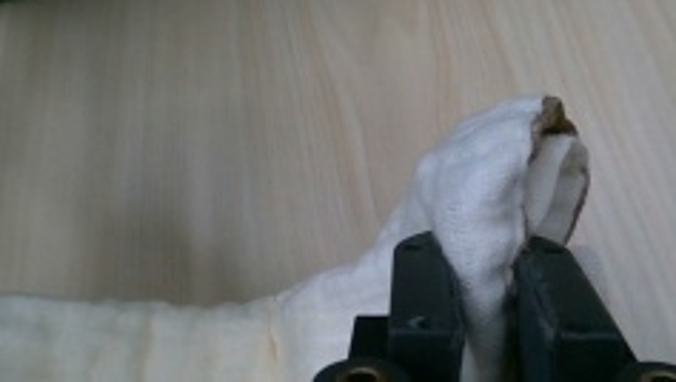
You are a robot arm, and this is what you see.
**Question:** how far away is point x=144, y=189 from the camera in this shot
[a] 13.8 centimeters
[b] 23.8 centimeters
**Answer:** b

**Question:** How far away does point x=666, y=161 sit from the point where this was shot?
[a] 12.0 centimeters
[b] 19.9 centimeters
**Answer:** b

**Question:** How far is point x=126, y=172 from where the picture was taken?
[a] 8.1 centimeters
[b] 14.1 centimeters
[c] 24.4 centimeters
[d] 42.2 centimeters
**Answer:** c

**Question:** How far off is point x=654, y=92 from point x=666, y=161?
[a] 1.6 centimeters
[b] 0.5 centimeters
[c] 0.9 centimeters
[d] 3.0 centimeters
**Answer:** d

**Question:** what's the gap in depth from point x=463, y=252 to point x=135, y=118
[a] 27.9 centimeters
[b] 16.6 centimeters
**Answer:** b

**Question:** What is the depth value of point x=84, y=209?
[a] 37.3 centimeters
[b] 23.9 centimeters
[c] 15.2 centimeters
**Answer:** b

